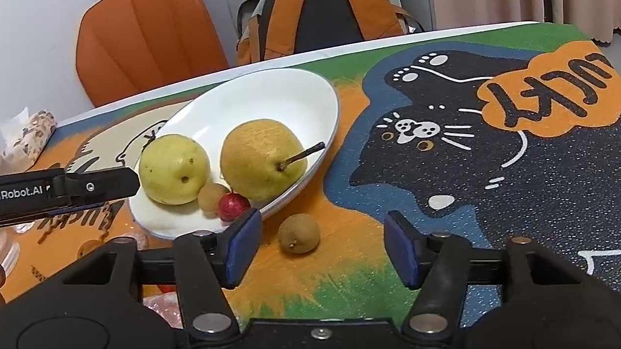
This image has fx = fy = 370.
Input: If the gripper drifted off the small brown fruit seen at column 298, row 233 and ended up over the pear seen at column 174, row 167, which way did it drift, right or left?
[A] right
[B] left
Output: B
Input: If the small brown fruit seen at column 298, row 233 stays put and the pear is nudged sideways toward it, is the pear nudged right or left?
[A] left
[B] right
Output: B
